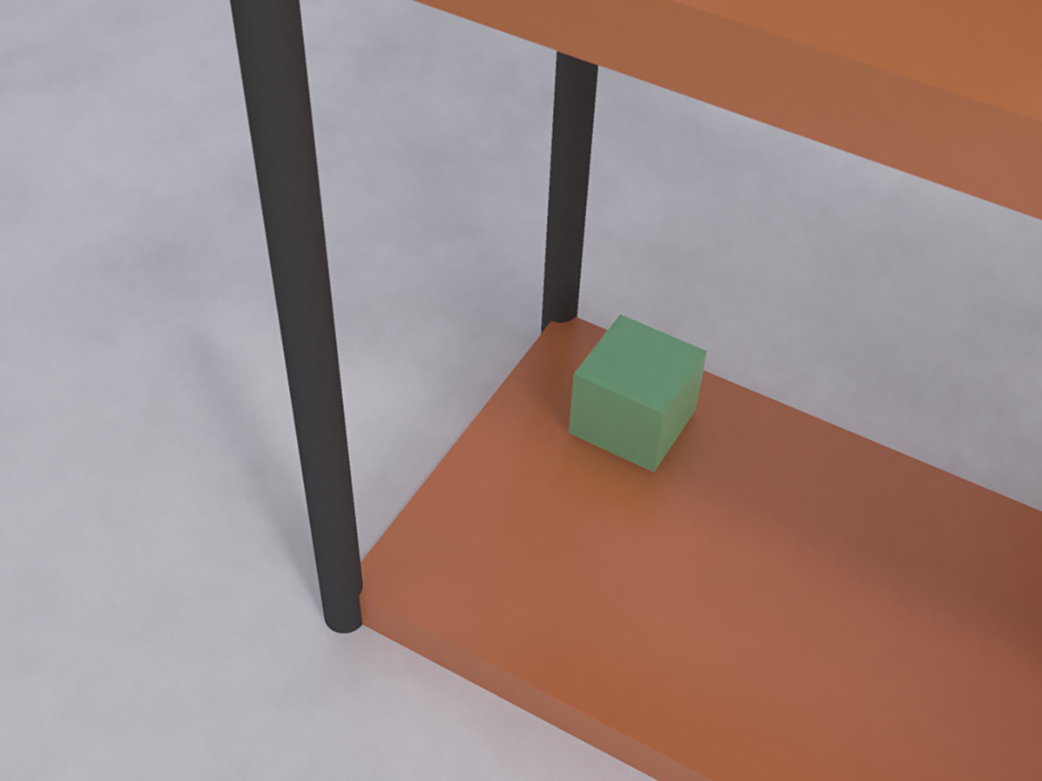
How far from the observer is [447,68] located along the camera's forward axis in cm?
67.8

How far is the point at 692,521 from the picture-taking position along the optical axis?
47.1 cm

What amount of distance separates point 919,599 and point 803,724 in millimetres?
66

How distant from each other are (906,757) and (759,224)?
0.883 feet

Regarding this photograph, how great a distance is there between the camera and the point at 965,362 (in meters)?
0.551

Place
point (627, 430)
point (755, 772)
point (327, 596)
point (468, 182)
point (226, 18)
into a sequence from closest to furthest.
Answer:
1. point (755, 772)
2. point (327, 596)
3. point (627, 430)
4. point (468, 182)
5. point (226, 18)

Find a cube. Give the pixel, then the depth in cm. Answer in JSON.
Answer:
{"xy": [636, 391], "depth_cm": 46.4}

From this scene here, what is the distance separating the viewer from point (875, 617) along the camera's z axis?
17.59 inches

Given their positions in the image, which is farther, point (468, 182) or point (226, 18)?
point (226, 18)

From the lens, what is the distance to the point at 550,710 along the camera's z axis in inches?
16.96

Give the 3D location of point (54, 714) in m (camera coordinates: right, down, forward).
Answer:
(-0.152, 0.105, 0.435)

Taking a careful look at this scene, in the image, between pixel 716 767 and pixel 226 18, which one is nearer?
pixel 716 767

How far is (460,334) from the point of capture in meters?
0.554

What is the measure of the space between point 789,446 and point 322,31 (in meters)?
0.353

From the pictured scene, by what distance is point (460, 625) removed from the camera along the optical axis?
0.440m

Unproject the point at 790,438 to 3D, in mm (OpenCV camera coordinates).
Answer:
(100, 18, 498)

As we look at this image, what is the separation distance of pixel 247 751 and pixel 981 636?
0.798ft

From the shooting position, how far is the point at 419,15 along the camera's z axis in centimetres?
70.9
